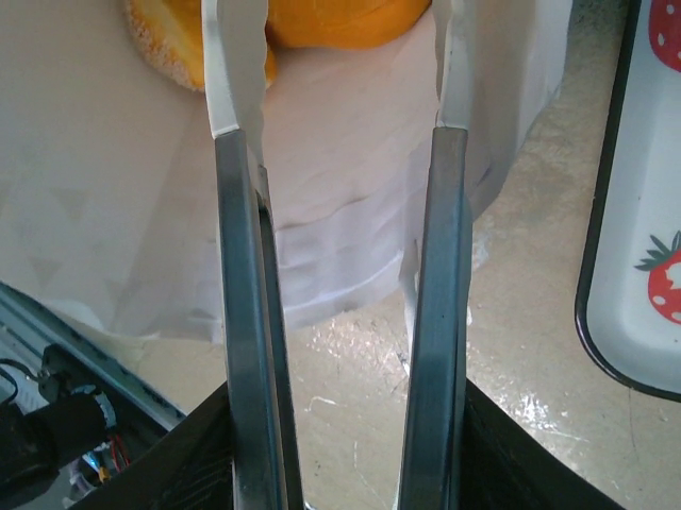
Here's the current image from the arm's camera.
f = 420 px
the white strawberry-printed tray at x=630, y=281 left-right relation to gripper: Right
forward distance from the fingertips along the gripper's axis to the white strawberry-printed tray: 12.8 centimetres
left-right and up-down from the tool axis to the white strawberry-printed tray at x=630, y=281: 15.8 centimetres to the right; 4.7 centimetres down
